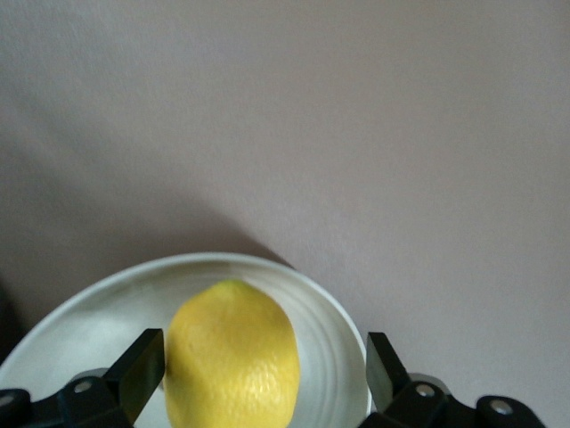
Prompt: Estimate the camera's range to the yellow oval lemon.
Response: Approximately 134 mm

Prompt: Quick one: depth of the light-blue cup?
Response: Not in view

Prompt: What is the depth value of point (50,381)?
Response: Approximately 159 mm

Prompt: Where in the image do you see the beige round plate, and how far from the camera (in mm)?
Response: (334,358), 204 mm

